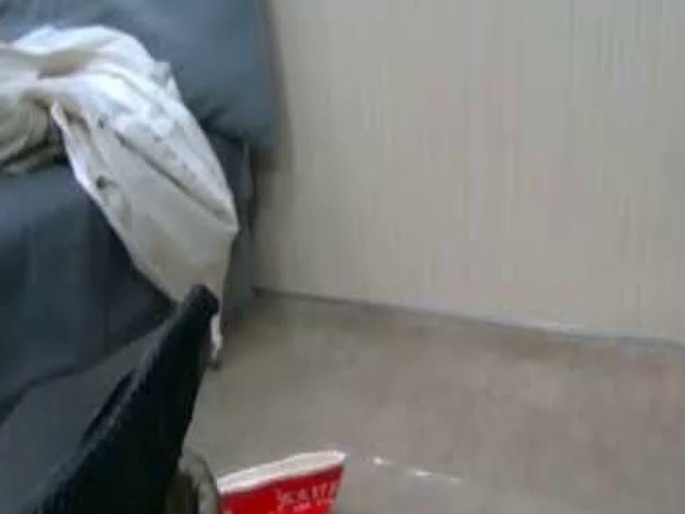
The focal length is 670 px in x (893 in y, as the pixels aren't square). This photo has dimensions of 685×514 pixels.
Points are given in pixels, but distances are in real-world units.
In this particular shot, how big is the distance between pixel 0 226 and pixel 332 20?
61.3 cm

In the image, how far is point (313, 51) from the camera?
1.317 metres

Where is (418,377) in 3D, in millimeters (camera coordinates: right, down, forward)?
(129, 151, 1122)

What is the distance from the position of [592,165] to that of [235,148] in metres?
0.652

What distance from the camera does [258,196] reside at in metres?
1.443

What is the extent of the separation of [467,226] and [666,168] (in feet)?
1.180

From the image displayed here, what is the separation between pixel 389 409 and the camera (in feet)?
3.443

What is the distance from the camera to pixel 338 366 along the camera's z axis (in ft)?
3.904

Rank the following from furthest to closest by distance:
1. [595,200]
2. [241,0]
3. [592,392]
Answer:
1. [241,0]
2. [595,200]
3. [592,392]

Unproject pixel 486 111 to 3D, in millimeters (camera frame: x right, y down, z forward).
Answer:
(255, -191, 1189)

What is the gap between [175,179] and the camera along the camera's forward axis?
1.125m

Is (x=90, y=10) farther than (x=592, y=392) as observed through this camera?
Yes

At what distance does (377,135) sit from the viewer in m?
1.294

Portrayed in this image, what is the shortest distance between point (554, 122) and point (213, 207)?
22.72 inches

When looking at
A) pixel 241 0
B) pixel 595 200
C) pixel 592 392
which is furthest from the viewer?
pixel 241 0

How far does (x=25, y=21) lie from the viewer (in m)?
1.394

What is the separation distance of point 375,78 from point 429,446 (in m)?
0.549

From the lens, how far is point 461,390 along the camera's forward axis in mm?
1072

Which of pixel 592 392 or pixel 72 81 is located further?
pixel 72 81

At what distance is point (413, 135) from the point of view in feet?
4.136

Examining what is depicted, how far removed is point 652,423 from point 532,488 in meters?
0.230

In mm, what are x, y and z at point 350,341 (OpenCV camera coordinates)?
(19, 117, 1257)

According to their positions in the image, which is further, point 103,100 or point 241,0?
point 241,0
